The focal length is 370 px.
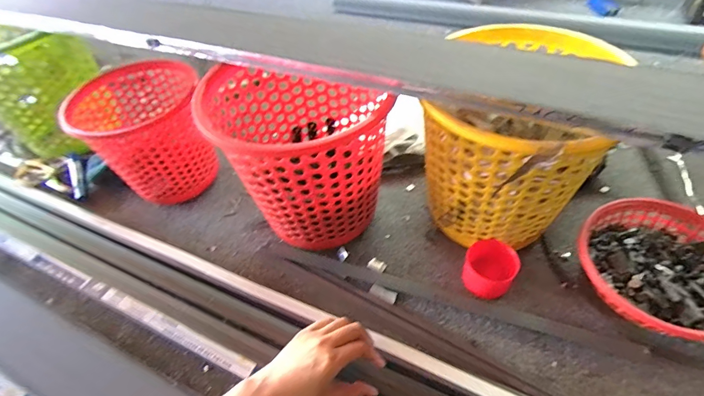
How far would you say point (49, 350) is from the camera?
554 mm

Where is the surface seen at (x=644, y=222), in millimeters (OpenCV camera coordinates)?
(421, 35, 538)

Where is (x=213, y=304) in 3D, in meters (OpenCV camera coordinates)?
(-0.203, 0.157, 0.548)

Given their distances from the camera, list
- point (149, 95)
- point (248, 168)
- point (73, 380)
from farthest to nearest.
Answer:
point (149, 95), point (73, 380), point (248, 168)

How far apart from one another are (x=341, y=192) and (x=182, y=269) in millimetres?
286

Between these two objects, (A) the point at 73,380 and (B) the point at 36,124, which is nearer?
(A) the point at 73,380

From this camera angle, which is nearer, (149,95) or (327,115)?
(327,115)

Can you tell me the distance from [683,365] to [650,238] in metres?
0.157

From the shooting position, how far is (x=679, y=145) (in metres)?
0.327

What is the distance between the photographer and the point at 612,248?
49.7 cm

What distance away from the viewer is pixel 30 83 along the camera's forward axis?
0.693 meters

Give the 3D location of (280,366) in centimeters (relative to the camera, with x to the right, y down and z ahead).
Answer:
(-8.0, 18.7, 41.7)

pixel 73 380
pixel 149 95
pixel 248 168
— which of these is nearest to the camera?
pixel 248 168

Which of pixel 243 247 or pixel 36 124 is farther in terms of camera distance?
pixel 36 124

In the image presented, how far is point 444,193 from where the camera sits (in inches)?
20.14

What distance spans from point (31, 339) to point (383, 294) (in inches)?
21.35

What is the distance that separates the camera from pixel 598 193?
63.6cm

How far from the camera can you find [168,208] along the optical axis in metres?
0.702

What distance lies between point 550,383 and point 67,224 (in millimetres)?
807

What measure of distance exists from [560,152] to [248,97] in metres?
0.427

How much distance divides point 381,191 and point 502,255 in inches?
9.66

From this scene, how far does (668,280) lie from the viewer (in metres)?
0.455

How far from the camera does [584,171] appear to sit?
1.353 feet
